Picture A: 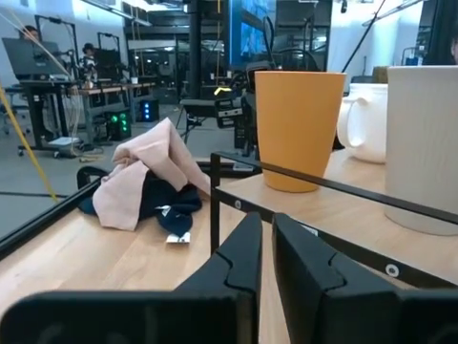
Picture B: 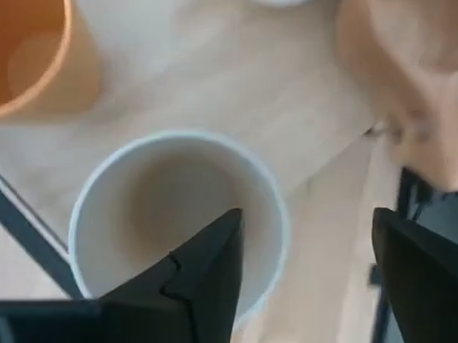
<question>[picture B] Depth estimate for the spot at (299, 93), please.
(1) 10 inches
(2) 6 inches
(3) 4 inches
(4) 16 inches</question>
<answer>(1) 10 inches</answer>
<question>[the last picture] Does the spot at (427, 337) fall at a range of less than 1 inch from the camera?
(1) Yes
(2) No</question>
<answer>(2) No</answer>
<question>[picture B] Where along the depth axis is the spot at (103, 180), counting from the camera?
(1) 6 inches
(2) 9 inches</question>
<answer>(1) 6 inches</answer>
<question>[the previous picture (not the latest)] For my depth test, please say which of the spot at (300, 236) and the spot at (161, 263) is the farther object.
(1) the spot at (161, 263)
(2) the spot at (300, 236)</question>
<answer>(1) the spot at (161, 263)</answer>
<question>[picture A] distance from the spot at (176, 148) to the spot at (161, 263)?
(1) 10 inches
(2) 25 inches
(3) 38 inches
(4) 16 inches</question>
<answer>(1) 10 inches</answer>
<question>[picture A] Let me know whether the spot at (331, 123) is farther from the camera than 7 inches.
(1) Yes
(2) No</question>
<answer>(1) Yes</answer>
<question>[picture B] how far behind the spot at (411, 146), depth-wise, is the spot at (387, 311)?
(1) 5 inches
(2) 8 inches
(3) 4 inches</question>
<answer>(2) 8 inches</answer>
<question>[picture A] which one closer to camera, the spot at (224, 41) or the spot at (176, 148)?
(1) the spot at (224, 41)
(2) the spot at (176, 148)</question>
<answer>(2) the spot at (176, 148)</answer>
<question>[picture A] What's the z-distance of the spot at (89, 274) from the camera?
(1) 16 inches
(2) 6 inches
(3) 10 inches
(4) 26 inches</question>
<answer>(1) 16 inches</answer>
